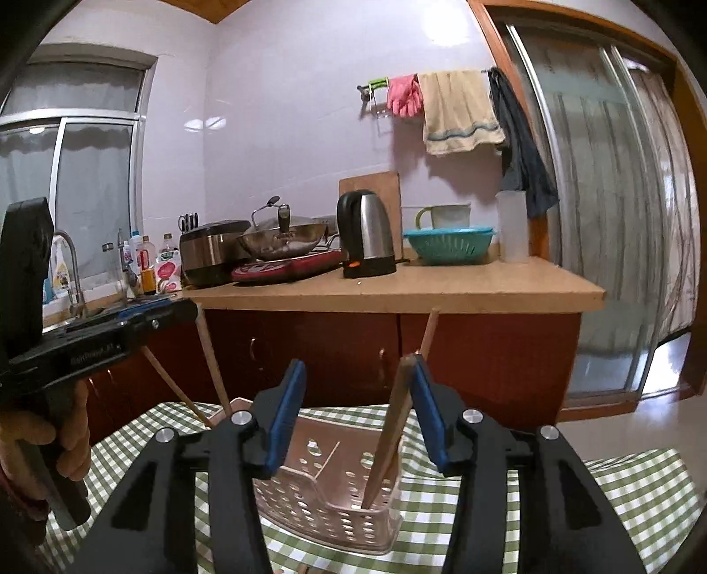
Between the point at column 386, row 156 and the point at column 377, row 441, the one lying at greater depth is the point at column 386, row 156.
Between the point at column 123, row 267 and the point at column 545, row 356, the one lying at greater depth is the point at column 123, row 267.
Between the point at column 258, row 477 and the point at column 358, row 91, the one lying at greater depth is the point at column 358, row 91.
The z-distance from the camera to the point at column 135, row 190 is 105 centimeters.
